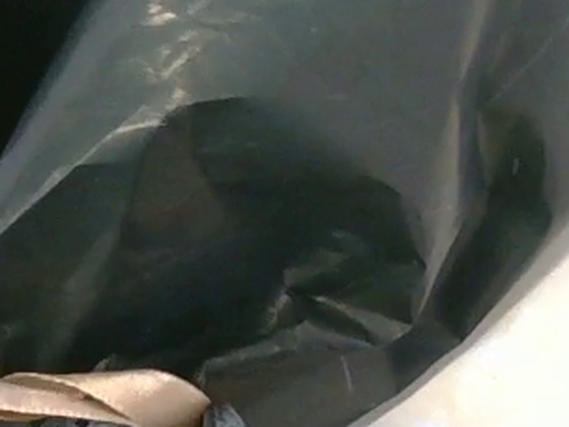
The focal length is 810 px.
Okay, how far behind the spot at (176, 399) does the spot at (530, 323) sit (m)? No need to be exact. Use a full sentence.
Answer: The spot at (530, 323) sits deeper in the scene than the spot at (176, 399), by 0.03 m.
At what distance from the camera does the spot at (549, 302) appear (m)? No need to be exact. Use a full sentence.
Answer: The depth of the spot at (549, 302) is 0.17 m.
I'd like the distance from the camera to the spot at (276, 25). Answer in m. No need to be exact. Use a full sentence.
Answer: From the lens, the spot at (276, 25) is about 0.12 m away.
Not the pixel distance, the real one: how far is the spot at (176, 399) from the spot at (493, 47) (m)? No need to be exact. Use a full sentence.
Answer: Going straight from the spot at (176, 399) to the spot at (493, 47) covers 0.08 m.
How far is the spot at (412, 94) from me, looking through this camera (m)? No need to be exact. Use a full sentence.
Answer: The estimated depth of the spot at (412, 94) from the camera is 0.13 m.
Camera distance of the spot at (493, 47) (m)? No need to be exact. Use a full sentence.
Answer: Looking through the camera, the spot at (493, 47) is about 0.13 m away.
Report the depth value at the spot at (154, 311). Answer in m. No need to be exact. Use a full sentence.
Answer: The range from the camera to the spot at (154, 311) is 0.13 m.
